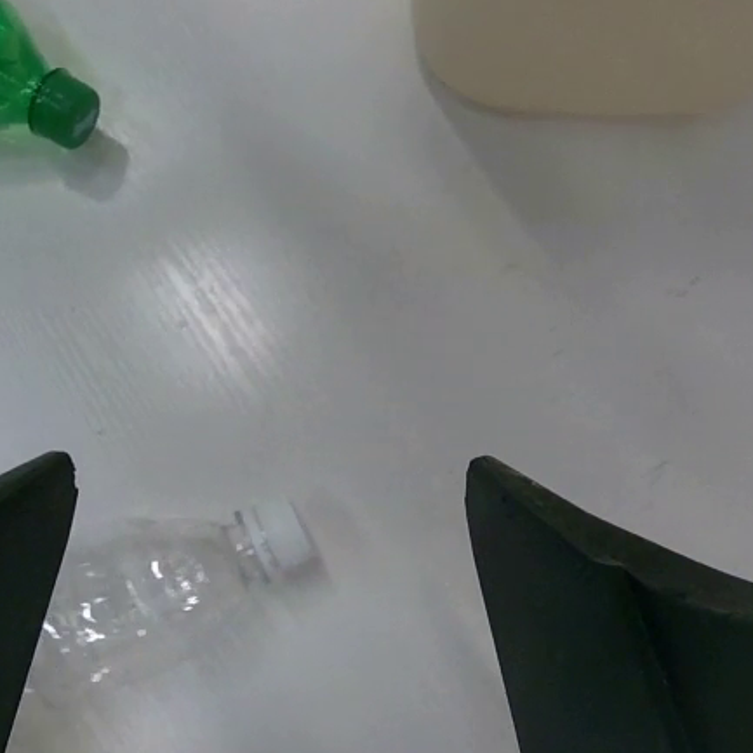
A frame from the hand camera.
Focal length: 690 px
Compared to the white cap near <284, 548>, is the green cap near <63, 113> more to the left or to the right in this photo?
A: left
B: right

A

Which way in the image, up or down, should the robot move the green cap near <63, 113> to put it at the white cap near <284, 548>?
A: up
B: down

B

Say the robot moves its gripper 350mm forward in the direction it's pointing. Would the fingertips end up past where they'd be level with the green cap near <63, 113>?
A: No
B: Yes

B

